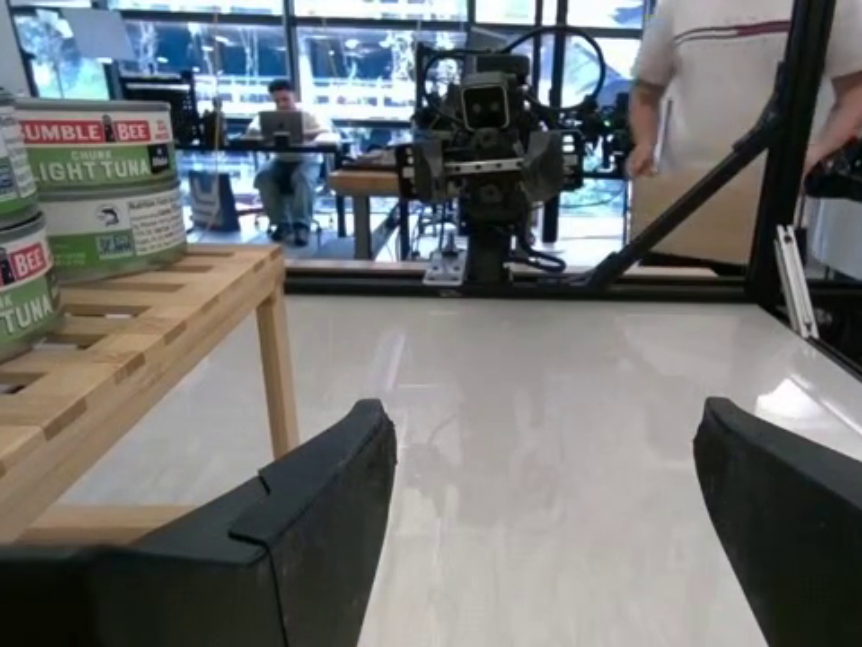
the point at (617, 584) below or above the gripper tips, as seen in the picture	below
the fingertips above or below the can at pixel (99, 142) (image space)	below
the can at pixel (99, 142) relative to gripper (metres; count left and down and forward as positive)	[0.168, -0.047, 0.147]
